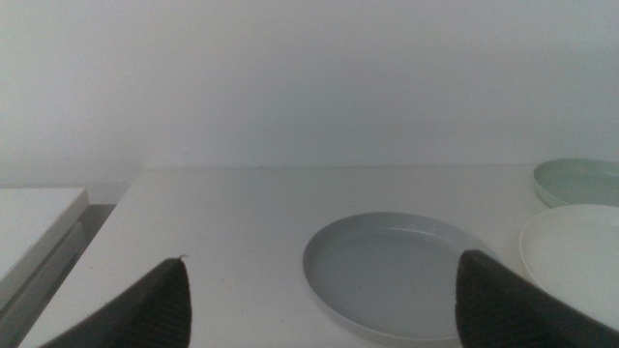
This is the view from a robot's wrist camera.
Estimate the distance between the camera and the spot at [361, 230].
Around 0.469 meters
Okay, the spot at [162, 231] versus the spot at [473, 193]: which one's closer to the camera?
The spot at [162, 231]
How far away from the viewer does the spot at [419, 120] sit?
Around 0.618 meters
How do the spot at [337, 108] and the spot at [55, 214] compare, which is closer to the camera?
The spot at [55, 214]
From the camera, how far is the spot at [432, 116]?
Around 0.617 meters
